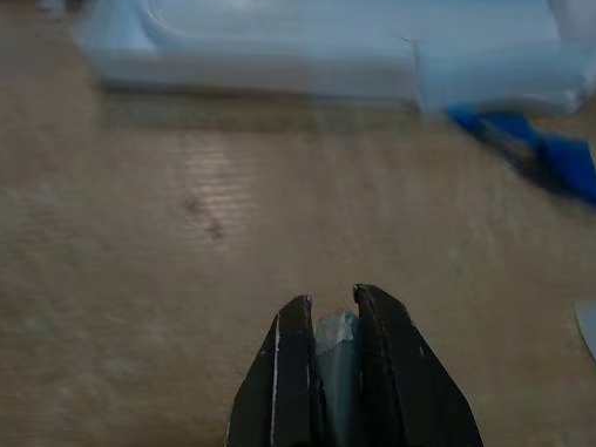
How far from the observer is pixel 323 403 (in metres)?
0.080

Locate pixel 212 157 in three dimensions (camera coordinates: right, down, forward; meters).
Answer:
(-0.027, -0.021, 0.153)

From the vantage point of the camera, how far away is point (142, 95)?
0.170 m

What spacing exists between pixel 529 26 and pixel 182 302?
0.505 feet

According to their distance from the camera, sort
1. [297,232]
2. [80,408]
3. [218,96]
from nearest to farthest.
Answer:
1. [80,408]
2. [297,232]
3. [218,96]

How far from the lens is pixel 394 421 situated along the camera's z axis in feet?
0.230

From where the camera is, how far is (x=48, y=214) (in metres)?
0.140

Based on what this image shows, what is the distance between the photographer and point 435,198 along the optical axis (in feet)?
0.475

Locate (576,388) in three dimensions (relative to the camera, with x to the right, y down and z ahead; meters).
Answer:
(0.067, 0.040, 0.113)

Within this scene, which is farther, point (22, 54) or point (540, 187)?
point (22, 54)

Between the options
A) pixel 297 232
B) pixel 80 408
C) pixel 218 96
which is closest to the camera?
pixel 80 408

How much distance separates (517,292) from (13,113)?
0.172m

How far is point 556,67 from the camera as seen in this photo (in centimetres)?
15.7

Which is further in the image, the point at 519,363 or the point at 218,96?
the point at 218,96

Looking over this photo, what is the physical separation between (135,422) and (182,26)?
0.129 m

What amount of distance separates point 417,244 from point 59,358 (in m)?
0.098

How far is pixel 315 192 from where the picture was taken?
14.5cm

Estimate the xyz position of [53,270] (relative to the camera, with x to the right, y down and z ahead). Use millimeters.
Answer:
(-67, 13, 128)

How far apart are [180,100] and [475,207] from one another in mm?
106

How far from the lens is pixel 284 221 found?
0.139m

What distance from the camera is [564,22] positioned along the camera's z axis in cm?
17.3

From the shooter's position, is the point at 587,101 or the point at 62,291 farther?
the point at 587,101

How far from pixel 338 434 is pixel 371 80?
12.0 cm
